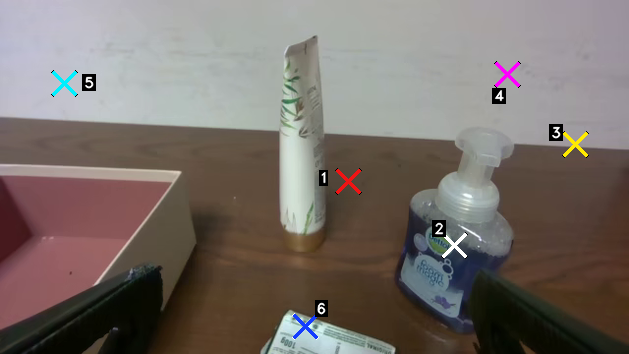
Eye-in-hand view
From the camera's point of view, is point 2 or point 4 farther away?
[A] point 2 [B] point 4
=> B
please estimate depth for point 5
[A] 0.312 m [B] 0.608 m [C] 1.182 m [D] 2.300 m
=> B
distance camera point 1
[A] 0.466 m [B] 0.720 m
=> A
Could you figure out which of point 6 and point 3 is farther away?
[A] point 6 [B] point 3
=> B
